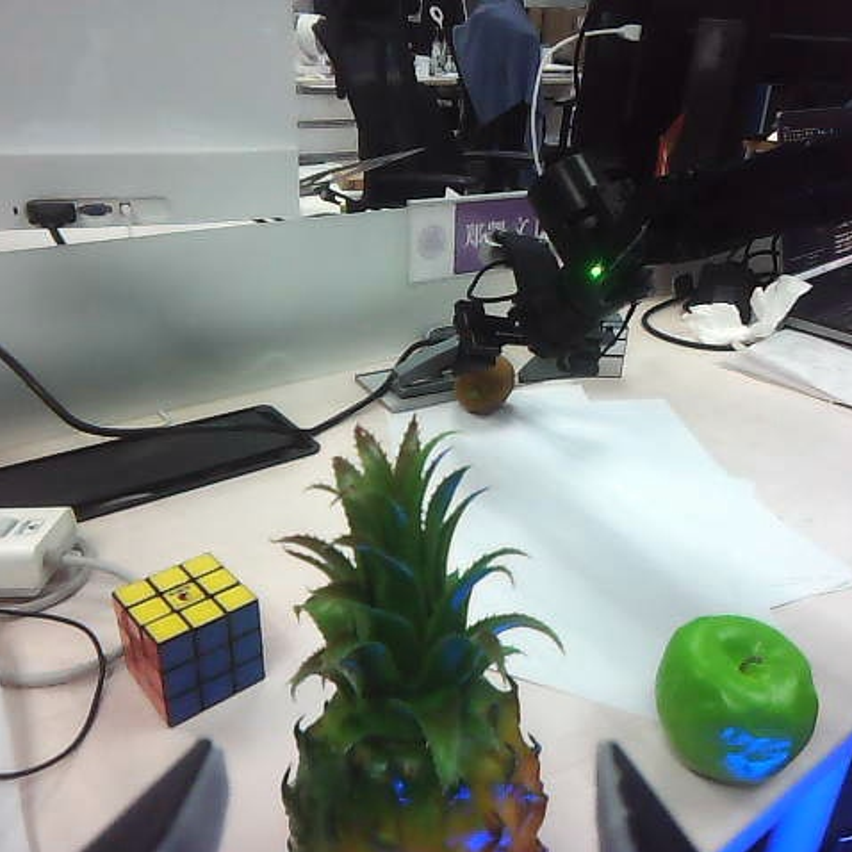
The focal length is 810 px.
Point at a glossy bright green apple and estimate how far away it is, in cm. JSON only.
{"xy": [737, 697], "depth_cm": 39.5}
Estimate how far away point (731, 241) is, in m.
0.54
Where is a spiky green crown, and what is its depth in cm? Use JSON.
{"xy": [407, 713], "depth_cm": 26.4}
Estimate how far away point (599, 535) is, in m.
0.61
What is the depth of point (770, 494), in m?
0.68
